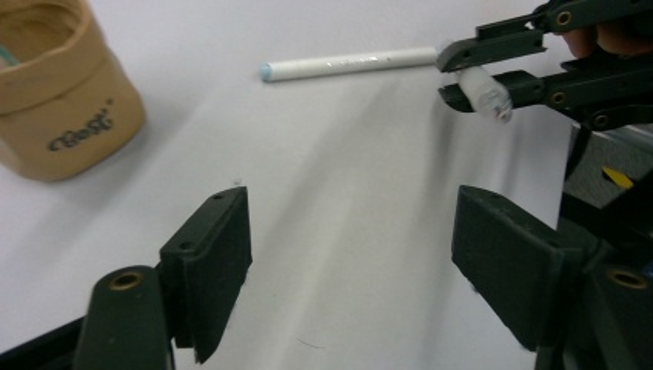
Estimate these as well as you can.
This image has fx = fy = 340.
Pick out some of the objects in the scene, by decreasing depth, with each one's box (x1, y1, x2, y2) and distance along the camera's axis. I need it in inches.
- white marker pen: [260, 48, 437, 82], 9.6 in
- tan fabric basket: [0, 0, 145, 180], 6.5 in

